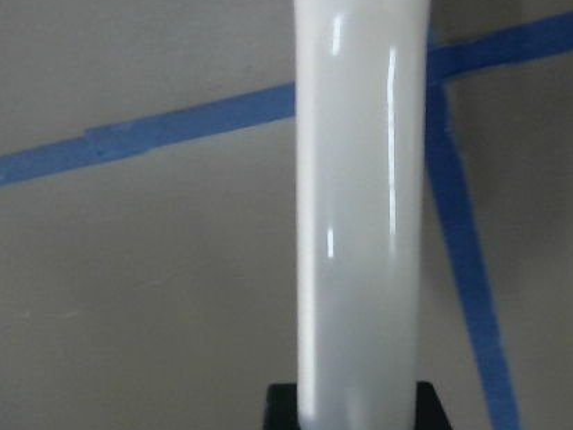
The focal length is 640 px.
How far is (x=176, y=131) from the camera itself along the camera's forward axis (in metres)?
0.19

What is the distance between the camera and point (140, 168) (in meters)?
0.20

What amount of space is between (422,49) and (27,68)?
0.412ft

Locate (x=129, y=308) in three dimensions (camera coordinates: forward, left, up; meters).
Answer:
(0.232, 0.056, -0.033)

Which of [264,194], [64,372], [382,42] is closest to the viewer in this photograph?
[382,42]

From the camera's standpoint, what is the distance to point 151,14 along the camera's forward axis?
0.17 meters

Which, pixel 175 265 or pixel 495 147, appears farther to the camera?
pixel 175 265

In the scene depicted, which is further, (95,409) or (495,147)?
(95,409)

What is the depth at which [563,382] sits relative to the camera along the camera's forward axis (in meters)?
0.21

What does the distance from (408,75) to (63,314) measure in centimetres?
17.4

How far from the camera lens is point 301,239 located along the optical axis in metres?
0.13

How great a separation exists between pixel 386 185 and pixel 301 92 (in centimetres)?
2.4

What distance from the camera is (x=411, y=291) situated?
12.8 cm

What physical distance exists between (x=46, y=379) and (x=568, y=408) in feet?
0.64

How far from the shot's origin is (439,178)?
0.18m

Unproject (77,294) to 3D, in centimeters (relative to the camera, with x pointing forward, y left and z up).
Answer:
(23.4, 7.5, -2.8)

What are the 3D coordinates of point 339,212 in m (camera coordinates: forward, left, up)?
(0.122, -0.010, 0.000)

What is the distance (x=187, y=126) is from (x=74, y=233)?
0.06 meters

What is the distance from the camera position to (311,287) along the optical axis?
127mm

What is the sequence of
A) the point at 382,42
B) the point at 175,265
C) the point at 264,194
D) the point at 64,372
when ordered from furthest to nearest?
the point at 64,372 → the point at 175,265 → the point at 264,194 → the point at 382,42

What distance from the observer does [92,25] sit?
0.590 feet

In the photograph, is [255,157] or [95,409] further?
[95,409]

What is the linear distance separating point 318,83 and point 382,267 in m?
0.04
